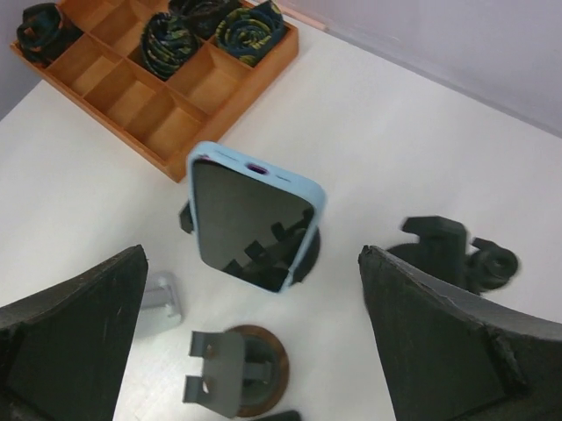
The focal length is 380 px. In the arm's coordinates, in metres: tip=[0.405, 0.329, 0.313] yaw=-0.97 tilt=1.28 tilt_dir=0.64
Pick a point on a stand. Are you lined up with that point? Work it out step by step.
Stand: pixel (238, 388)
Going straight down, the gripper lands at: (285, 328)
Error right in the image ~ -0.034 m
Error up in the image ~ -0.057 m
Image right, in the arm's axes = (cos(yaw), sin(yaw)) = (cos(-0.97), sin(-0.97)) = (0.565, -0.825)
Image up, in the arm's axes = (-sin(yaw), cos(yaw)) = (0.825, 0.565)
Move = error right * image right + error up * image up = -0.034 * (0.565, -0.825) + (-0.057) * (0.825, 0.565) = (-0.066, -0.004) m
Target = tip + move = (0.405, 0.329) + (-0.066, -0.004) = (0.339, 0.325) m
Distance to move = sqrt((-0.066)**2 + (-0.004)**2) = 0.066 m
Lined up (within 0.02 m)? 0.066 >= 0.02, so no
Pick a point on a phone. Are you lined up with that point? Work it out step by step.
Phone: pixel (256, 203)
Going straight down, the gripper lands at: (285, 328)
Error right in the image ~ -0.004 m
Error up in the image ~ 0.040 m
Image right, in the arm's axes = (cos(yaw), sin(yaw)) = (cos(-0.97), sin(-0.97)) = (0.565, -0.825)
Image up, in the arm's axes = (-sin(yaw), cos(yaw)) = (0.825, 0.565)
Move = error right * image right + error up * image up = -0.004 * (0.565, -0.825) + 0.040 * (0.825, 0.565) = (0.031, 0.026) m
Target = tip + move = (0.405, 0.329) + (0.031, 0.026) = (0.436, 0.355) m
Distance to move = sqrt(0.031**2 + 0.026**2) = 0.040 m
Lined up (within 0.02 m)? 0.040 >= 0.02, so no
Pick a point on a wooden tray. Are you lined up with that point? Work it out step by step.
Wooden tray: pixel (163, 116)
Going straight down, the gripper lands at: (285, 328)
Error right in the image ~ -0.163 m
Error up in the image ~ 0.285 m
Image right, in the arm's axes = (cos(yaw), sin(yaw)) = (cos(-0.97), sin(-0.97)) = (0.565, -0.825)
Image up, in the arm's axes = (-sin(yaw), cos(yaw)) = (0.825, 0.565)
Move = error right * image right + error up * image up = -0.163 * (0.565, -0.825) + 0.285 * (0.825, 0.565) = (0.143, 0.295) m
Target = tip + move = (0.405, 0.329) + (0.143, 0.295) = (0.548, 0.624) m
Distance to move = sqrt(0.143**2 + 0.295**2) = 0.328 m
Lined up (within 0.02 m)? 0.328 >= 0.02, so no
